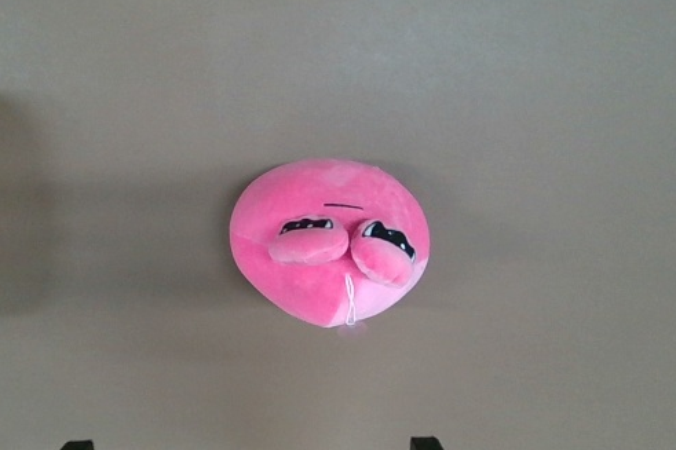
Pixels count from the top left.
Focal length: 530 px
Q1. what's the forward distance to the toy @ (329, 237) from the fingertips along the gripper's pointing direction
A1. 9.6 in more.

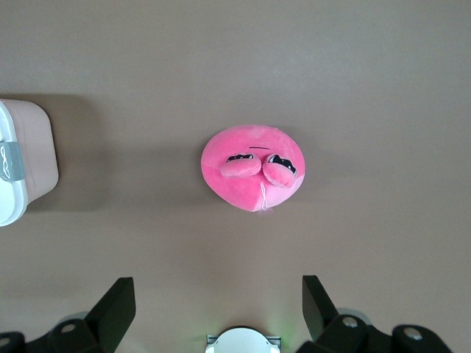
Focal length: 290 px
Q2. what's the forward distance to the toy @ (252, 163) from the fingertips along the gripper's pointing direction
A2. 10.2 in more.

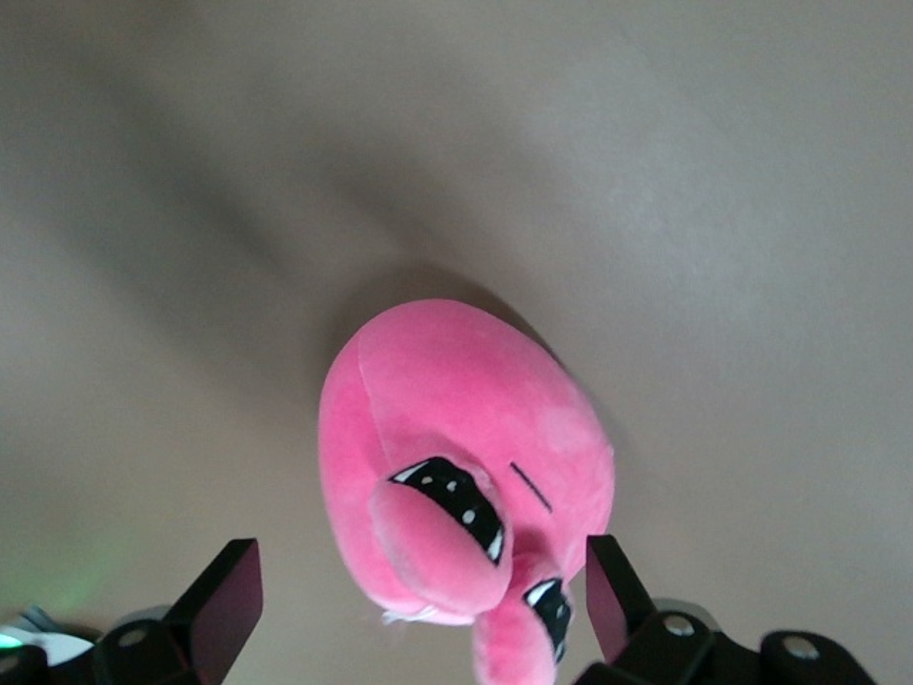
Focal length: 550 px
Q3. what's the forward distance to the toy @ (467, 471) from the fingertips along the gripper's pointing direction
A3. 2.7 in more.

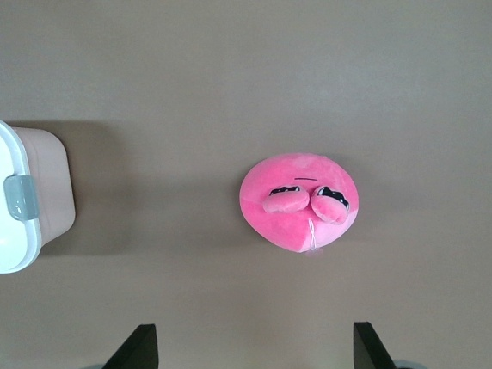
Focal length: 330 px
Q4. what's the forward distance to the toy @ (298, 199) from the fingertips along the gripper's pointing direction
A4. 10.6 in more.

